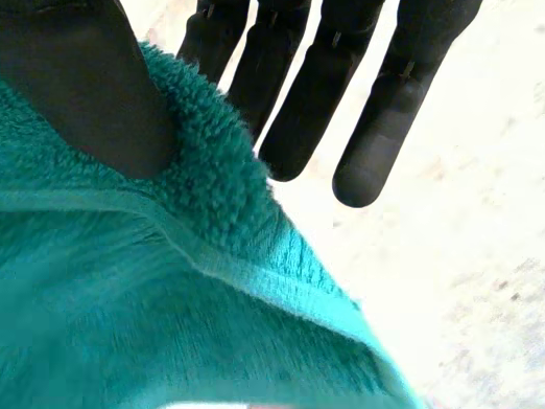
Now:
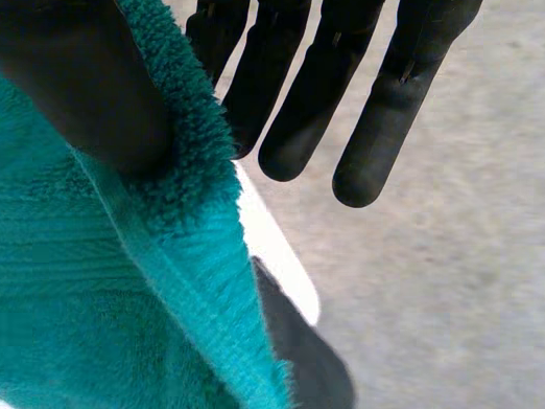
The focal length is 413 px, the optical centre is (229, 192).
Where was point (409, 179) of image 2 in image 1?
[464, 207]
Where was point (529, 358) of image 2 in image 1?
out of view
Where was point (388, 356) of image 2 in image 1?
out of view
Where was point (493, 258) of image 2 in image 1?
out of view
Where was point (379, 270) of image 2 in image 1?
[457, 325]
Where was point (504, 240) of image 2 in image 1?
out of view
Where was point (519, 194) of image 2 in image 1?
out of view
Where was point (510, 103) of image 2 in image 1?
out of view
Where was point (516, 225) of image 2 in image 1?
out of view
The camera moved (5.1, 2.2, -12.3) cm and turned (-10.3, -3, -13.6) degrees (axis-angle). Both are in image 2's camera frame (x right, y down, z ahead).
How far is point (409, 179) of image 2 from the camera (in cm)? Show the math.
In image 1: (464, 207)
Lens distortion: small
Corrected for the turn = (464, 207) rotated by (10.3, 3, 13.6) degrees = (491, 192)
Shift in x = 491 − 409 = 82 px
Pixels from centre = 491 − 229 = 262 px
Depth = (focal length × move right − pixels from centre × move ahead) / shift = (413 × 5.1 − 262 × (-12.3)) / 82 = (2106.3 − (-3222.6)) / 82 = 5328.9 / 82 = 65.0 cm
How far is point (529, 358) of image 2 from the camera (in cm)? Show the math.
In image 1: out of view, so can't triangulate
Depth ≈ 65.0 cm
